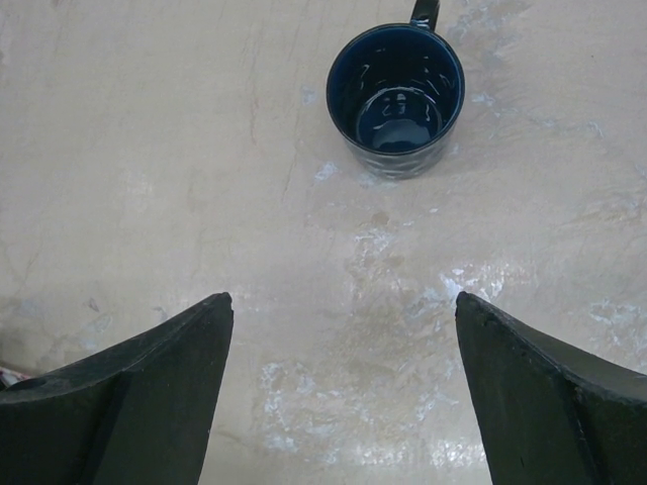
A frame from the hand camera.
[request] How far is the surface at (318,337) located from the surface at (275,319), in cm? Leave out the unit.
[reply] 4.0
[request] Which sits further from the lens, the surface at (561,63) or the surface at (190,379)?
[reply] surface at (561,63)
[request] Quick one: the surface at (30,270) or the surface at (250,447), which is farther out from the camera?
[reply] surface at (30,270)
